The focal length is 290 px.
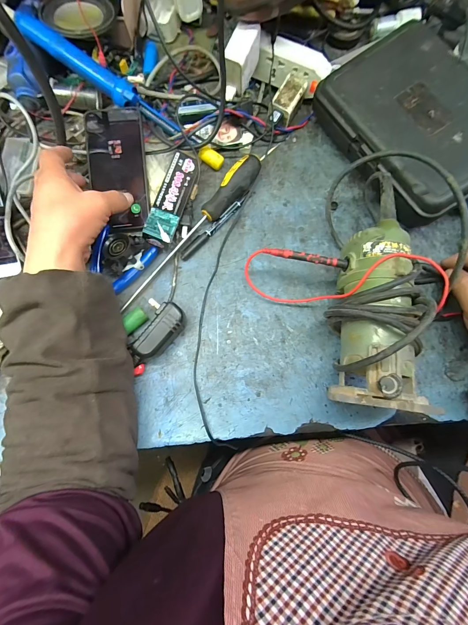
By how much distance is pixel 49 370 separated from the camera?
25.9cm

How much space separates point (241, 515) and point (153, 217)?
328mm

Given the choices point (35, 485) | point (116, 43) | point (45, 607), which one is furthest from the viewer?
point (116, 43)

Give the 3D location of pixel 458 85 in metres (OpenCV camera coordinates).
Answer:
(0.272, -0.274, 0.347)

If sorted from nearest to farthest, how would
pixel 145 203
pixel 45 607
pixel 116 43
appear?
1. pixel 45 607
2. pixel 145 203
3. pixel 116 43

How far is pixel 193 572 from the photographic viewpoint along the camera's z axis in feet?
0.64

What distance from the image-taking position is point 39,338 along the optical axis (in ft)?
0.84

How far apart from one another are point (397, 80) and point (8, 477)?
59.9 cm

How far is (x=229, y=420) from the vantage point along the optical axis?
0.34 metres

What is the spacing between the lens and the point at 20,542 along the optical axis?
0.20m

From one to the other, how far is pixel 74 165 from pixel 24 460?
383 millimetres

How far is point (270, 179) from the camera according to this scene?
41.4 centimetres

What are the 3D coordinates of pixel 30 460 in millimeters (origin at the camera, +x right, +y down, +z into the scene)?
(-173, 126, 244)

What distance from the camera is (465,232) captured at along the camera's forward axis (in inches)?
11.24

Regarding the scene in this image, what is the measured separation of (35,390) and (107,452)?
0.282ft

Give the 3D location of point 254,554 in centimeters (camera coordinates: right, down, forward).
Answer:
(1.5, 17.5, 20.8)

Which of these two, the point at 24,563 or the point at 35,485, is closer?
the point at 24,563

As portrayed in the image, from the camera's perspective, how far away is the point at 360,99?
362 mm

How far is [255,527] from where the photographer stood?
0.23m

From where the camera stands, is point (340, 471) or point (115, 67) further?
point (115, 67)

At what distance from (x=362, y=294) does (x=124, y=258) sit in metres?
0.28

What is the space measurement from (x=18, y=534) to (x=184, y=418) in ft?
0.55

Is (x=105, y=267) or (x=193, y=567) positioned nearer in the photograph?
(x=193, y=567)
